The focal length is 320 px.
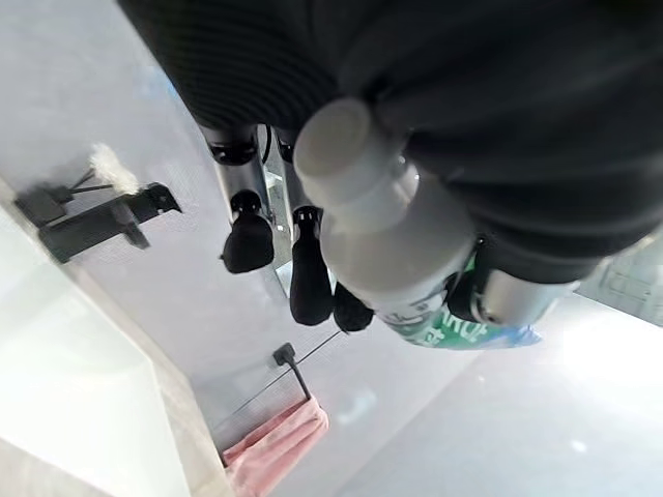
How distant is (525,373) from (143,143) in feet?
5.25

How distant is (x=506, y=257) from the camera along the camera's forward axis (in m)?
0.07

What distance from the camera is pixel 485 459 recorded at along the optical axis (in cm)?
119.9

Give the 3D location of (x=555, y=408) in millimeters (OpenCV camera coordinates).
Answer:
(862, 557, 1289)

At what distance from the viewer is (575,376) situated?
1.39m

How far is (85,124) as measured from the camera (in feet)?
1.44

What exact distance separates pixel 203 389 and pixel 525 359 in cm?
138.7

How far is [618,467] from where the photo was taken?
1.08 m

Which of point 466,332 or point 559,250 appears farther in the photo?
point 466,332

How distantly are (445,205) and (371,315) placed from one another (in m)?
0.06

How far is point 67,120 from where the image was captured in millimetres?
426

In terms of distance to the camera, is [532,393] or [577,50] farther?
[532,393]

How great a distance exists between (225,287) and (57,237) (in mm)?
290

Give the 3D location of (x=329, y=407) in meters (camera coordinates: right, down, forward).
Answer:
(-0.025, 0.456, 1.060)

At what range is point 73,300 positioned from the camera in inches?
16.77

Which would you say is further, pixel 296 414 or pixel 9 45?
pixel 296 414

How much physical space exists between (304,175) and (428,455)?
143.9 centimetres

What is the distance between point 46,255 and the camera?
399mm

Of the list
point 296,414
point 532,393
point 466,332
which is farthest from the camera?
point 532,393

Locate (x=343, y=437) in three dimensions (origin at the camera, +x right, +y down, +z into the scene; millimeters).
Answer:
(21, 623, 1194)

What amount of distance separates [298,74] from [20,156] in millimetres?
536

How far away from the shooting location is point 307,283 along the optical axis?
119 mm

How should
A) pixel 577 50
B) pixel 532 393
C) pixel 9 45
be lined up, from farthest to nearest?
pixel 532 393 > pixel 9 45 > pixel 577 50
